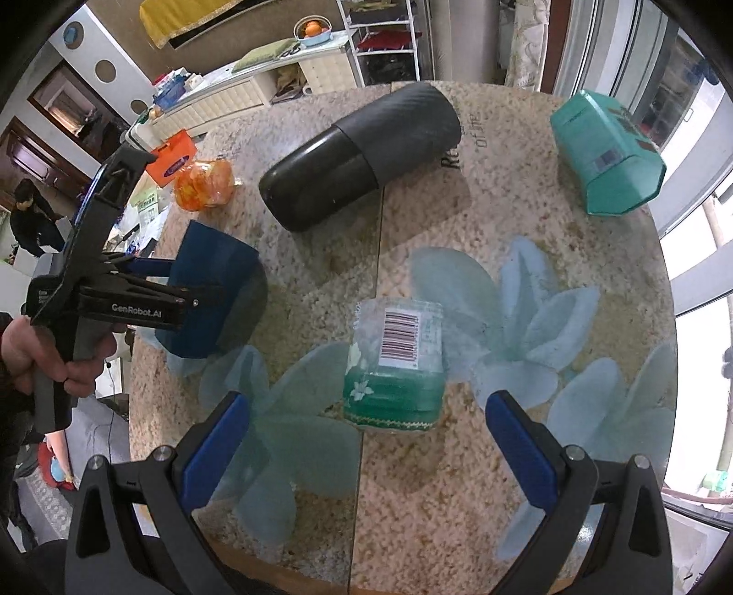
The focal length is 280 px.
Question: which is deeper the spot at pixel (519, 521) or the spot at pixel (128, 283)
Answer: spot at pixel (519, 521)

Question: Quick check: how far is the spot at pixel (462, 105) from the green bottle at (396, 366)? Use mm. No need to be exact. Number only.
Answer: 325

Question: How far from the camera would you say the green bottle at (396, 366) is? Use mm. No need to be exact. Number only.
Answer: 151

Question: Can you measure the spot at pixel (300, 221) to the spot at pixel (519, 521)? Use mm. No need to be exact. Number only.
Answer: 313

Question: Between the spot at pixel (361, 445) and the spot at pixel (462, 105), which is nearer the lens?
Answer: spot at pixel (361, 445)

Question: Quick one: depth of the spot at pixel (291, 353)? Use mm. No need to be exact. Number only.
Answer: 232

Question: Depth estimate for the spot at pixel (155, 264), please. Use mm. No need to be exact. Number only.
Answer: 219

